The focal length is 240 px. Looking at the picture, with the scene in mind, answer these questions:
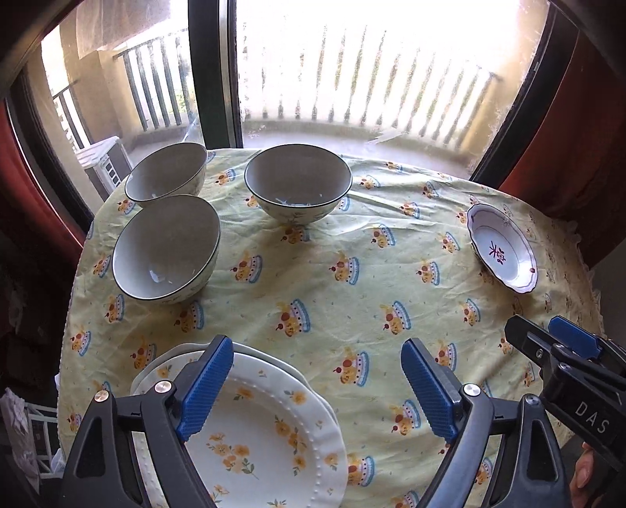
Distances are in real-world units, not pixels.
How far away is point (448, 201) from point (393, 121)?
0.292 m

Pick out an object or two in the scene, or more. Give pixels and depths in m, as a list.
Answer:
- yellow patterned cloth (352, 274): 0.282 m

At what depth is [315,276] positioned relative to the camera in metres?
0.272

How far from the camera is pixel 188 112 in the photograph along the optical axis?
156.2 cm

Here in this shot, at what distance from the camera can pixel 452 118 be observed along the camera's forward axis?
0.461 metres

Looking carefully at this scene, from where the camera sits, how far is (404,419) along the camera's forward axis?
0.206 meters

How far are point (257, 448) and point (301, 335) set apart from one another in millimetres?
121

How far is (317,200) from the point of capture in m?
0.295

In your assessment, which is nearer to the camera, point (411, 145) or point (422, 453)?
point (422, 453)

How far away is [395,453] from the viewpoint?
186 millimetres

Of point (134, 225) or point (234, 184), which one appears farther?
point (234, 184)

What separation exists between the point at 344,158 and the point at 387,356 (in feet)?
1.083

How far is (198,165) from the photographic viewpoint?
28.1 centimetres

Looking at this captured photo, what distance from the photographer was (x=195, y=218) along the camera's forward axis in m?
0.231

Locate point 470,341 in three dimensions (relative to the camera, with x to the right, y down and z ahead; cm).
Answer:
(19.8, 8.8, 25.3)

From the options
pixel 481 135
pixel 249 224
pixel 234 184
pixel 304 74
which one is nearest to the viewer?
pixel 249 224

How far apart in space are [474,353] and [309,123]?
60.2cm

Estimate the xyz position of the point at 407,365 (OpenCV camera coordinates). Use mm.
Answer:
(44, 44, 103)
